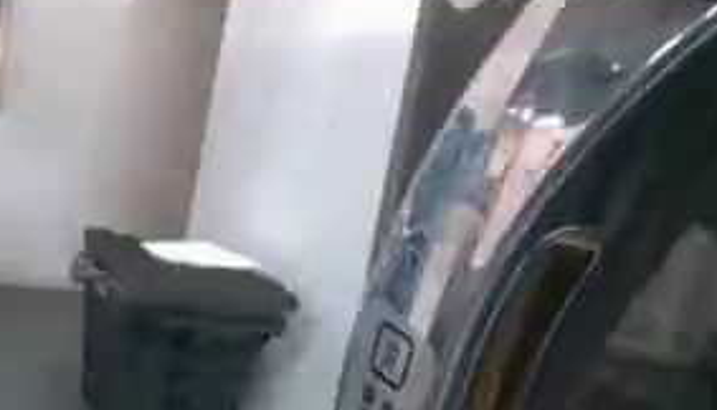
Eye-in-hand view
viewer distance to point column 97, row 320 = 1.76 m
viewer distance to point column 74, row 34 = 1.58 m
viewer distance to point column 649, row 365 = 0.33 m
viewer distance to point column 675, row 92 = 0.26 m
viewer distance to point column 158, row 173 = 3.56 m
